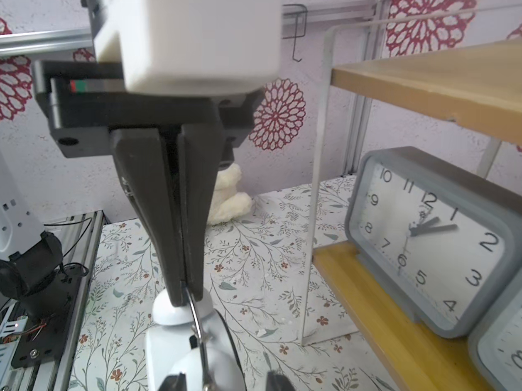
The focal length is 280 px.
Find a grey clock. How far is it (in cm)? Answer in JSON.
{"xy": [445, 234], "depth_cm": 21.1}
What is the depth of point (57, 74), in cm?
10.4
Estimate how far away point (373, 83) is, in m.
0.181
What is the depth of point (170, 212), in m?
0.124
